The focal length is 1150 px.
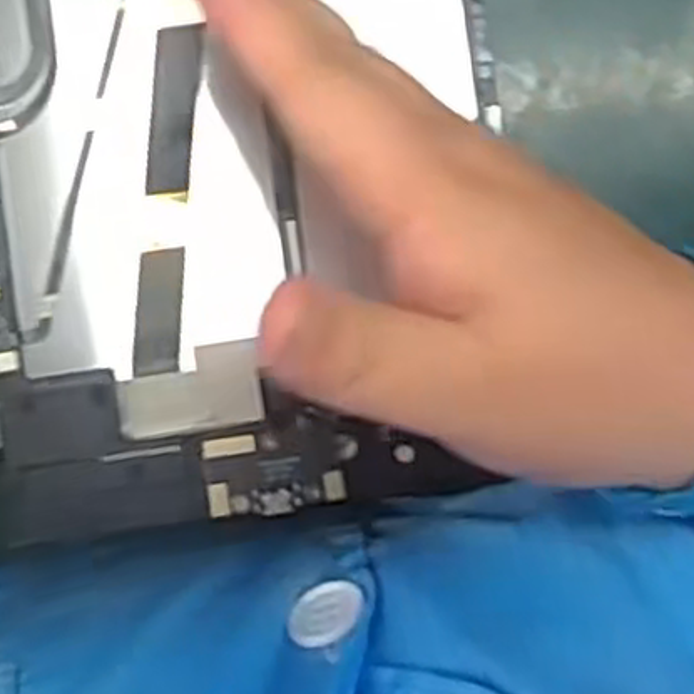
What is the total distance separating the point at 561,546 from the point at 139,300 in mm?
124

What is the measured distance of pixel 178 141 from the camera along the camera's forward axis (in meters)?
0.308

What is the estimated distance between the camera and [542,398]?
8.78 inches

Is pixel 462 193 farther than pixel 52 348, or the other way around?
pixel 52 348

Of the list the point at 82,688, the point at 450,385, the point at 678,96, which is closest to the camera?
the point at 450,385

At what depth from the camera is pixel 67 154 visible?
0.305m

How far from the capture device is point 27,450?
304 mm

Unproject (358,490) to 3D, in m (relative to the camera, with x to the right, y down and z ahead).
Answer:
(0.003, 0.038, 0.314)

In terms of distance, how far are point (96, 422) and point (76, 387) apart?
1.1cm

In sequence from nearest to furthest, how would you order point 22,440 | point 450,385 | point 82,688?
point 450,385 → point 82,688 → point 22,440

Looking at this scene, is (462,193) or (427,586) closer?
(462,193)

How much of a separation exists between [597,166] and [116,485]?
0.180 metres

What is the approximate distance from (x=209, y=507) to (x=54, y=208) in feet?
0.295

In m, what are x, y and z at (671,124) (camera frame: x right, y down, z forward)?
(0.105, -0.072, 0.371)

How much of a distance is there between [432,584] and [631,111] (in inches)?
6.87

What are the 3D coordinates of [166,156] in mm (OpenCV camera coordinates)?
(-49, -52, 307)

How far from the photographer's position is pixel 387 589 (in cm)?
28.4

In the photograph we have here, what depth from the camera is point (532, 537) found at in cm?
28.8

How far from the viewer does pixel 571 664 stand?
249 millimetres

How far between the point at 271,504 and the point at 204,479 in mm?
19

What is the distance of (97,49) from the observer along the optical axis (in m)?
0.304

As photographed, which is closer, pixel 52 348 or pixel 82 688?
pixel 82 688

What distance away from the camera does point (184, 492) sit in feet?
1.023
